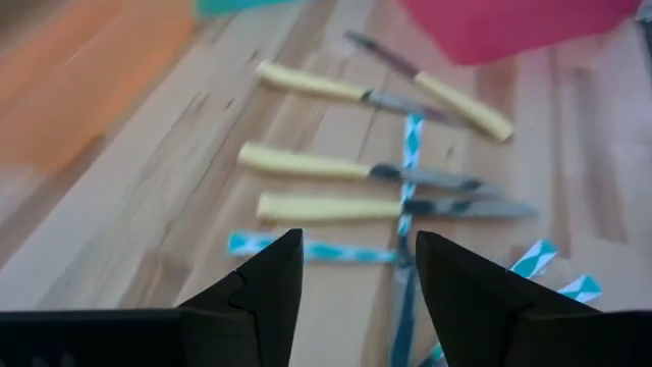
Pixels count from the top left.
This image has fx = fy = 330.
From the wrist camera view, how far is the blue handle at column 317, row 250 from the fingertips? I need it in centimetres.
13
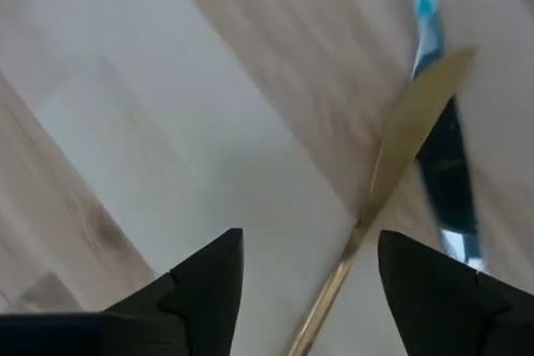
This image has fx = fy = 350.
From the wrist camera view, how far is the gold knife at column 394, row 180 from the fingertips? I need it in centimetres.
4
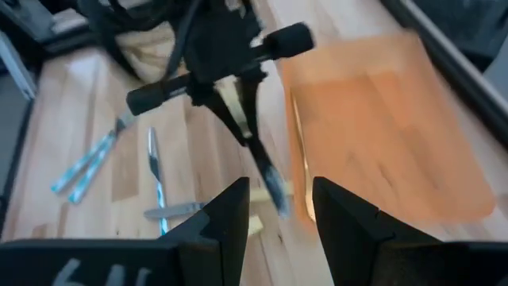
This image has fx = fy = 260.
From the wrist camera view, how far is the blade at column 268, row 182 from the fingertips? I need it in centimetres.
14
